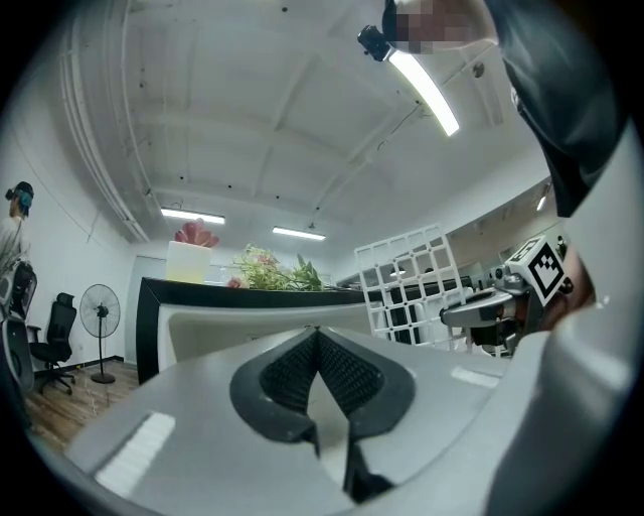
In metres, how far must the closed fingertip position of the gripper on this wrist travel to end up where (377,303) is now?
0.249

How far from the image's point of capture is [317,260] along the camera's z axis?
541.1 cm

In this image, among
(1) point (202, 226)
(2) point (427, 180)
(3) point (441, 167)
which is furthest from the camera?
(2) point (427, 180)

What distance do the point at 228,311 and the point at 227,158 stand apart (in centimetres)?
341.9

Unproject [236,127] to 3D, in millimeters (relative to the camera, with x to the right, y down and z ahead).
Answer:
(-1405, -2149, 1873)

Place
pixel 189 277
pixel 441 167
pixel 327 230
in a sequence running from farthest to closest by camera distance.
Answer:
pixel 327 230 → pixel 441 167 → pixel 189 277

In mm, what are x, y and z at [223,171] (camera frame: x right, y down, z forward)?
(-2031, -1765, 2601)

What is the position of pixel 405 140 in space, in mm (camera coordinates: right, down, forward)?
(1605, -2227, 2274)

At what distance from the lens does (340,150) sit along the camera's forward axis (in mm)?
2618

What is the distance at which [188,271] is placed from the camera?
0.138 m

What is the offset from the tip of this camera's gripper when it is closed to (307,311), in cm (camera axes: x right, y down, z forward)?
(-2.7, 2.3, 9.1)

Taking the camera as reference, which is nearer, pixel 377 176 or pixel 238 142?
pixel 238 142

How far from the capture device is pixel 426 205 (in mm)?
3261

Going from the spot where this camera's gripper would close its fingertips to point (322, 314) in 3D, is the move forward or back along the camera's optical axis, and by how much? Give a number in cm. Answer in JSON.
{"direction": "forward", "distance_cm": 11.3}

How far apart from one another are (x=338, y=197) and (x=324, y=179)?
2.111 ft

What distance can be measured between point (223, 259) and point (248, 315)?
4424mm

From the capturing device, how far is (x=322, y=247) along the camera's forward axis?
18.192ft

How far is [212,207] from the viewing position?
3.223 m

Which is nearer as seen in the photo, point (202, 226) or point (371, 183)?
point (202, 226)

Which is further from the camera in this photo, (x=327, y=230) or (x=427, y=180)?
(x=327, y=230)

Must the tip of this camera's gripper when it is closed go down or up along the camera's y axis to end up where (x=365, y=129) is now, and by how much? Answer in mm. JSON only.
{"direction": "up", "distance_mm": 2342}

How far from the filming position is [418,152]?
2474mm

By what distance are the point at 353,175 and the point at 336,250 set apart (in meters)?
3.076

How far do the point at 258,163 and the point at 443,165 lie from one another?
4045mm

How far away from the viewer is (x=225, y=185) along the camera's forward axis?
2941mm

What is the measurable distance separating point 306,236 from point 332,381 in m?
3.566

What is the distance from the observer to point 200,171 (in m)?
2.428
